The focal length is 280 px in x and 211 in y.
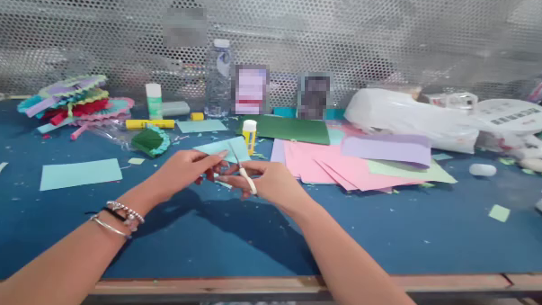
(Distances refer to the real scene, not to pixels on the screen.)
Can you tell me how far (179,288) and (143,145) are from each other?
0.335 metres

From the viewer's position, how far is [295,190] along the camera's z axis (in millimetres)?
358

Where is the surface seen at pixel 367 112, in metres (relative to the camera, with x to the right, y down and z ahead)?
(0.226, -0.127, 0.695)

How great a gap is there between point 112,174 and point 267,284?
31.4 cm

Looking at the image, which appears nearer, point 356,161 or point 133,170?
point 133,170

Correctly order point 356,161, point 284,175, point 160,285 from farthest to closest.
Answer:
point 356,161
point 284,175
point 160,285

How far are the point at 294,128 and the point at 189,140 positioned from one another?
0.889 ft

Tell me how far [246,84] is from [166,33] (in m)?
0.257

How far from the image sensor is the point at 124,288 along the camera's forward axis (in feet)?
0.891

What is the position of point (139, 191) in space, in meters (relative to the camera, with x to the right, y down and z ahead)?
(-0.156, 0.061, 0.320)

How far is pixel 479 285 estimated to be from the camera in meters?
0.354

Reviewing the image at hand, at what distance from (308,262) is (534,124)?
0.726 m

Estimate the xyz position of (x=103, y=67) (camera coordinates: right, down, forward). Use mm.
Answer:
(-483, -322, 765)

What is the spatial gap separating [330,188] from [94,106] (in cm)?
54.4

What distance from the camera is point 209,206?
15.51 inches

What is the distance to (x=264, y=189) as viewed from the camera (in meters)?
0.360

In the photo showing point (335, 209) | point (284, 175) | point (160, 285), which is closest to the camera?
point (160, 285)

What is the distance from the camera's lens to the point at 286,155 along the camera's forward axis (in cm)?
56.8

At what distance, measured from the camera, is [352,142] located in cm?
64.1

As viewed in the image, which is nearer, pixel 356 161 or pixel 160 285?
pixel 160 285

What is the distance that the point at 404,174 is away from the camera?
1.802 ft

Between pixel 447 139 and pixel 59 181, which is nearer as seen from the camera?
pixel 59 181

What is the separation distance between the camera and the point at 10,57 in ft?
2.435
